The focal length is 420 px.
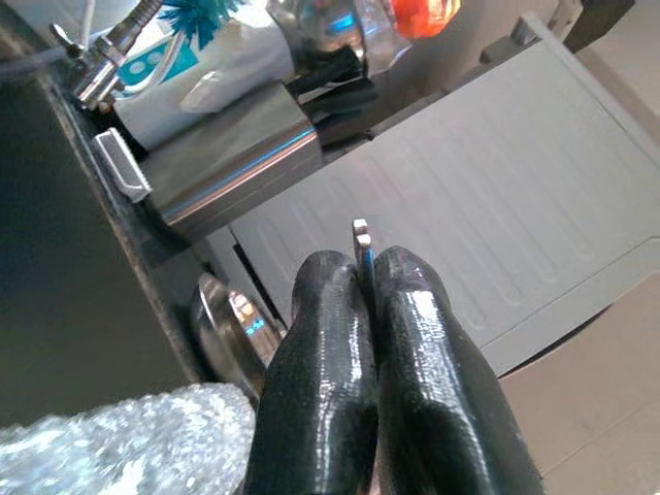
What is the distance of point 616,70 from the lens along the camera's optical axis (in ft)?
3.587

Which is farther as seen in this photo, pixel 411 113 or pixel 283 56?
pixel 411 113

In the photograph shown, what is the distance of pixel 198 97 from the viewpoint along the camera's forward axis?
50.5 cm

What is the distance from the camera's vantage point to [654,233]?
0.787 m

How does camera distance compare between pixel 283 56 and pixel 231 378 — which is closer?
pixel 231 378

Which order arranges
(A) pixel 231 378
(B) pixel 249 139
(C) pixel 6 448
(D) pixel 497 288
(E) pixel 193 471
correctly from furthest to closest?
(D) pixel 497 288 > (B) pixel 249 139 > (A) pixel 231 378 > (E) pixel 193 471 > (C) pixel 6 448

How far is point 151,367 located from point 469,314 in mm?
568

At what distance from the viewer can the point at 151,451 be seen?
0.610ft

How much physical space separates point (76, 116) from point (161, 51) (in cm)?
14.6

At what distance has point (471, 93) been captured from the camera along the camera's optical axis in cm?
84.2

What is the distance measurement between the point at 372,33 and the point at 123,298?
0.425 meters

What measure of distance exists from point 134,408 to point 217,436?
0.256ft

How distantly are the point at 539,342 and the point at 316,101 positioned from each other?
577 mm

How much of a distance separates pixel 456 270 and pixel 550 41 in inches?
21.12

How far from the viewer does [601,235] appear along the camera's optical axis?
786 millimetres

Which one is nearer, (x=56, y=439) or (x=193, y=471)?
(x=56, y=439)

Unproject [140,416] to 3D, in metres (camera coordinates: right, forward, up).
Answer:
(-0.091, 0.196, -0.080)

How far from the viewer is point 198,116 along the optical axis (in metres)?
0.524

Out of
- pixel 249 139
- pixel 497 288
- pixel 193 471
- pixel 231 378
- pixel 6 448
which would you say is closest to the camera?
pixel 6 448

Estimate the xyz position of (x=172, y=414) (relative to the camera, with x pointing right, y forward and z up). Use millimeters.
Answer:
(-86, 224, -90)

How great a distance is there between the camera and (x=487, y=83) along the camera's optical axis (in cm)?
84.8

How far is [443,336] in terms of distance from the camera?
6.3cm

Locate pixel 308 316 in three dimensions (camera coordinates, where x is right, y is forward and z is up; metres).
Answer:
(-0.004, 0.069, -0.011)
